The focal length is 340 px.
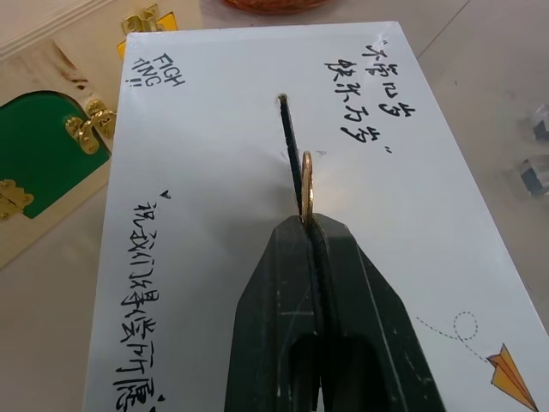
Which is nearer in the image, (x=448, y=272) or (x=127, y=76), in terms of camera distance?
(x=448, y=272)

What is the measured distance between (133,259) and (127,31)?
0.535 ft

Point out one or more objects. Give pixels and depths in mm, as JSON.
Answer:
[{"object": "gold coin", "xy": [307, 184], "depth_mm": 109}]

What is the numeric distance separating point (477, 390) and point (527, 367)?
1.6 centimetres

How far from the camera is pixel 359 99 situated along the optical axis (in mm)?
132

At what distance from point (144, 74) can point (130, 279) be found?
0.084m

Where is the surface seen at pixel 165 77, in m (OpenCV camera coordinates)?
(-0.043, -0.051, 0.134)

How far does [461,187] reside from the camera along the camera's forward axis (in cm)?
11.5

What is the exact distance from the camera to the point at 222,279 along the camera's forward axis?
0.312ft

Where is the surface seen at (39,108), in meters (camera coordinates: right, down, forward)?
(-0.128, -0.053, 0.182)

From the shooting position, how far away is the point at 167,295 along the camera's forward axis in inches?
3.67

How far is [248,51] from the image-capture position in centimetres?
14.1

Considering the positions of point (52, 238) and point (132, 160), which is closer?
point (132, 160)

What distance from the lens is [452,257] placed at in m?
0.102

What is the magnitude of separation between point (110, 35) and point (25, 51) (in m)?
0.046

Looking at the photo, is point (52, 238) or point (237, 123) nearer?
point (237, 123)

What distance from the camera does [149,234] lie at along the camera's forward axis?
0.337 feet

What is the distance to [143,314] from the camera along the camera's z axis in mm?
91
